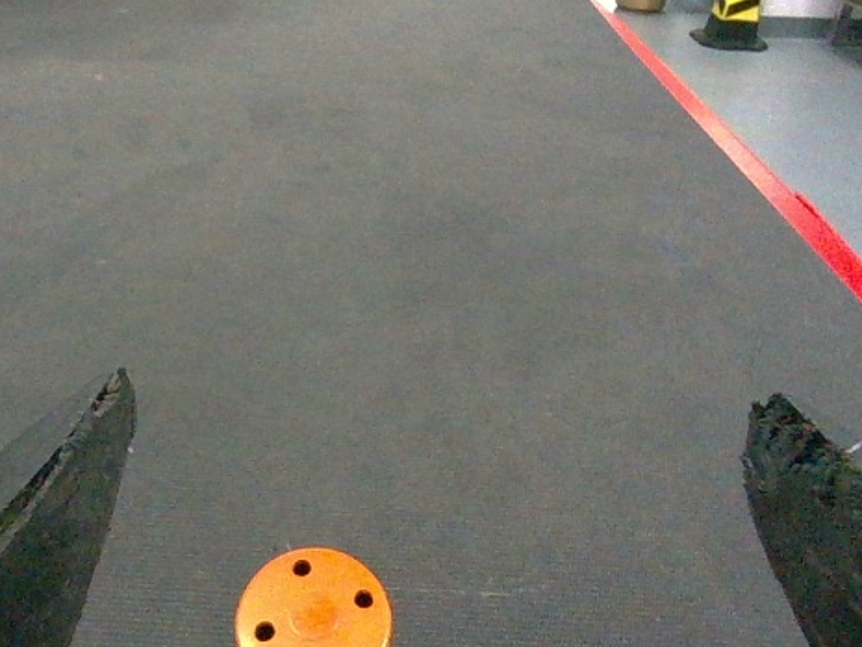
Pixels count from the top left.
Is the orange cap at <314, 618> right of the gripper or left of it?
left

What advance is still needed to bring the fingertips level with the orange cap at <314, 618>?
approximately 2.2in

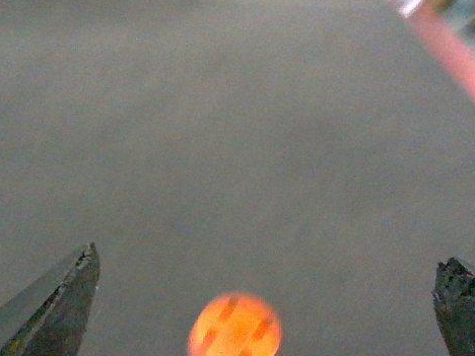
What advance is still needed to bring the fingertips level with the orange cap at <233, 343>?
approximately 2.1in

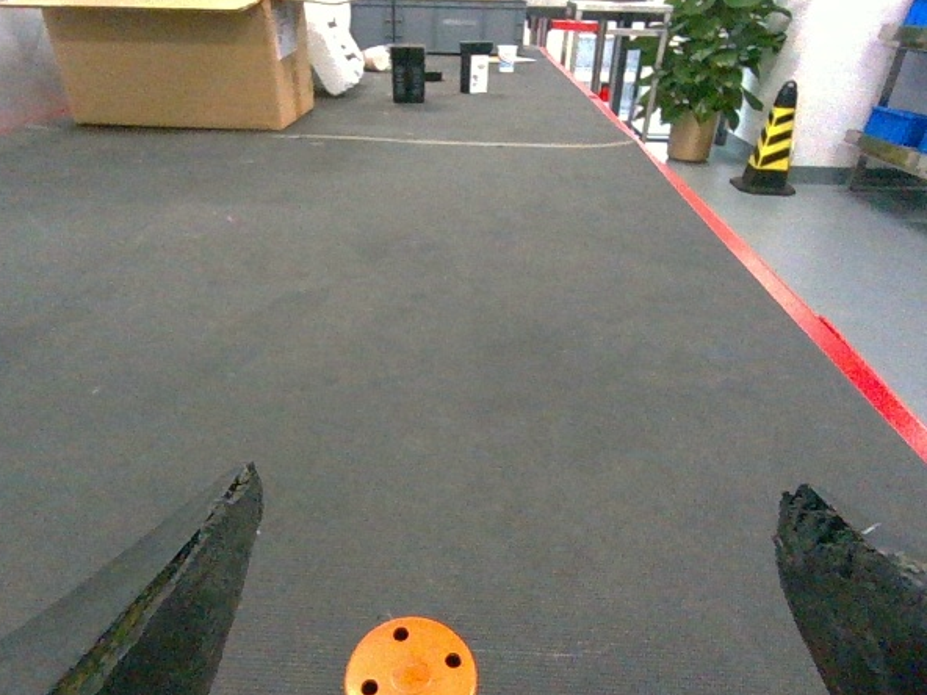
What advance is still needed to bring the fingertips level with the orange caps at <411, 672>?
approximately 2.3in

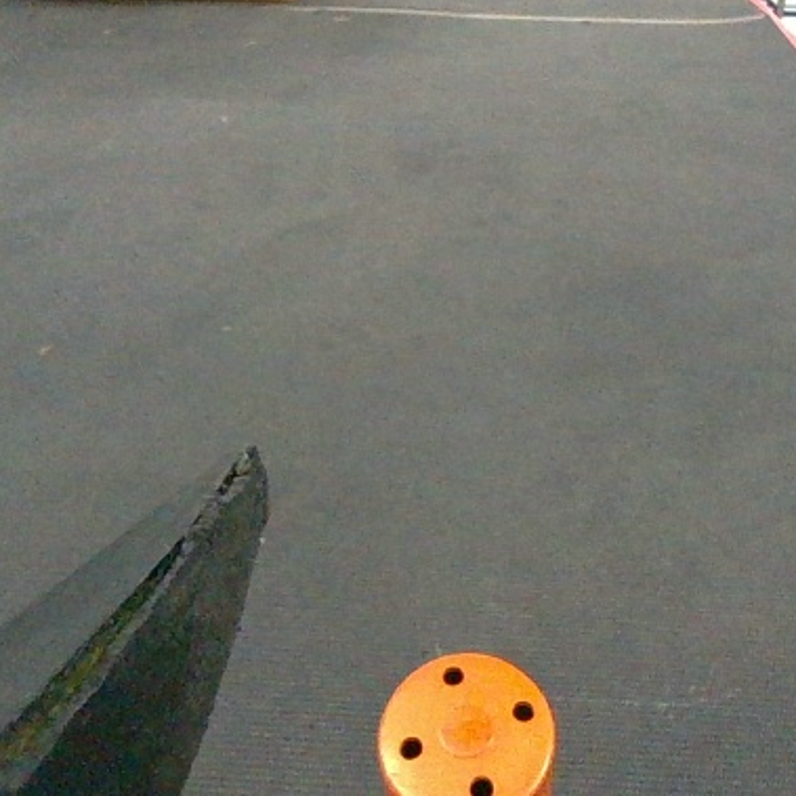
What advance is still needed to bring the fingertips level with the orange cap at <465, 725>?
approximately 2.4in

